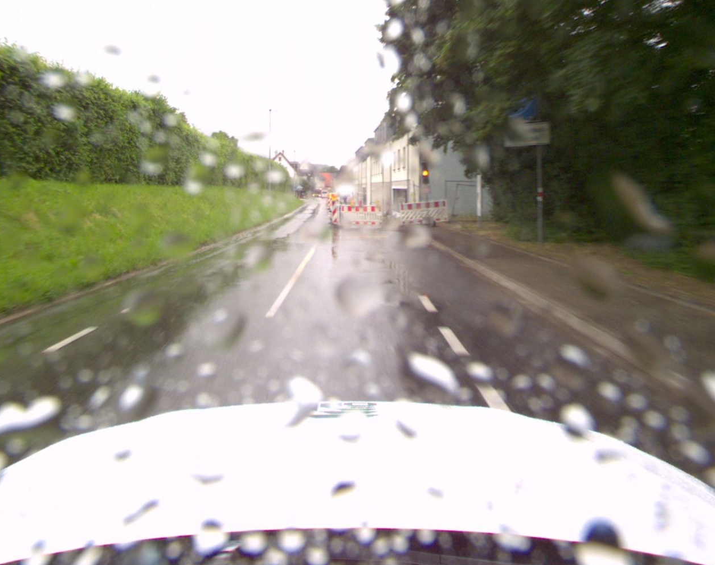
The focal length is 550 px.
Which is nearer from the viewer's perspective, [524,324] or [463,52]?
[524,324]

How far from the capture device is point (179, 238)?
53.3ft

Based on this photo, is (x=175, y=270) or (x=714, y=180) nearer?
(x=714, y=180)

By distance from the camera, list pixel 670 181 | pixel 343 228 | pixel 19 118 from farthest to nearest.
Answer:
1. pixel 343 228
2. pixel 19 118
3. pixel 670 181

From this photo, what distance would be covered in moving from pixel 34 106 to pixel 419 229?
527 inches

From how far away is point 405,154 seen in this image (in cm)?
3530

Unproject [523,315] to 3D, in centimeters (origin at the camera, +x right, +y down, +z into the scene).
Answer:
(199, 35, 703)

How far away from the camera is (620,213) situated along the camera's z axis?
1237cm

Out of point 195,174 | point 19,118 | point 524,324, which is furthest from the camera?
point 195,174

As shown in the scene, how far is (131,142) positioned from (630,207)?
707 inches

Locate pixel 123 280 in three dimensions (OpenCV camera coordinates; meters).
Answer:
(-4.77, -0.07, 11.05)

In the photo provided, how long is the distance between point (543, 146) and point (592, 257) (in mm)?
5724

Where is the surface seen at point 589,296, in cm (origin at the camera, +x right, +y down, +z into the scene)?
(295, 12, 743)

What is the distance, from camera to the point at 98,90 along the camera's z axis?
17876 millimetres

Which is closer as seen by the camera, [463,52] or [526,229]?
[463,52]

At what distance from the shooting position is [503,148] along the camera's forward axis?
15556mm

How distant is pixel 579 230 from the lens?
14.2 metres

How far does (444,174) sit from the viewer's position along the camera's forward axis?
3316 centimetres

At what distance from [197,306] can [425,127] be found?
1730 cm

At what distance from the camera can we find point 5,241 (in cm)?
903

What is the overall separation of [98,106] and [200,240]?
633 centimetres

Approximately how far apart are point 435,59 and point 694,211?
4.55 metres

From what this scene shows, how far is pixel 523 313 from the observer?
7.10 meters
